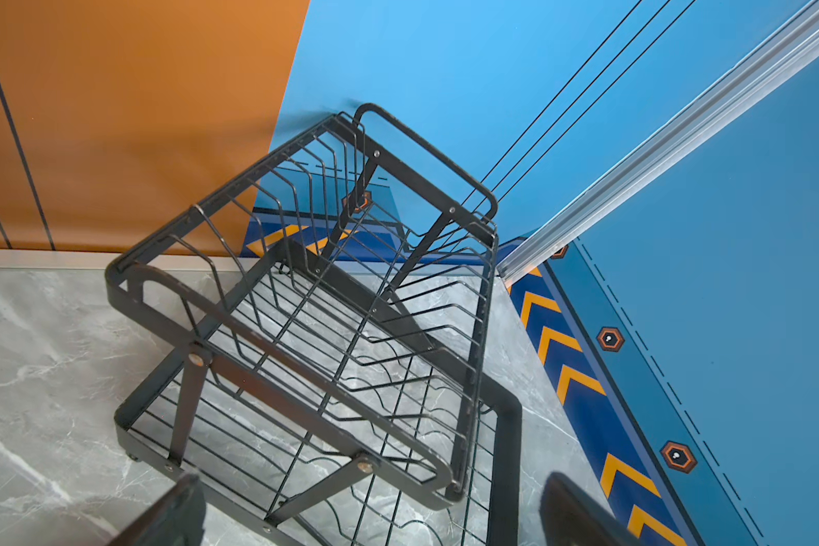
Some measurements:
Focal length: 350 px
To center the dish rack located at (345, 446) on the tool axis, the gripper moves 17 millimeters left and 57 millimeters down.
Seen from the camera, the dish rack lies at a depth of 178 millimeters.
